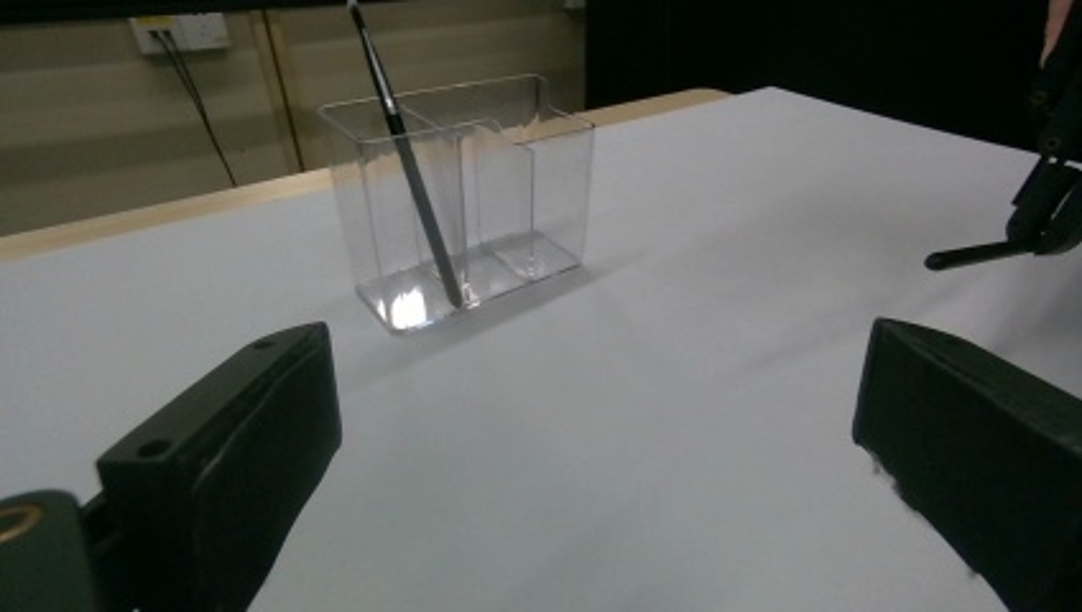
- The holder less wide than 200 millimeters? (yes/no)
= Yes
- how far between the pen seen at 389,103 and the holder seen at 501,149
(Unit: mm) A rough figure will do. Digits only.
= 62
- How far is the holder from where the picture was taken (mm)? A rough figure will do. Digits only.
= 260
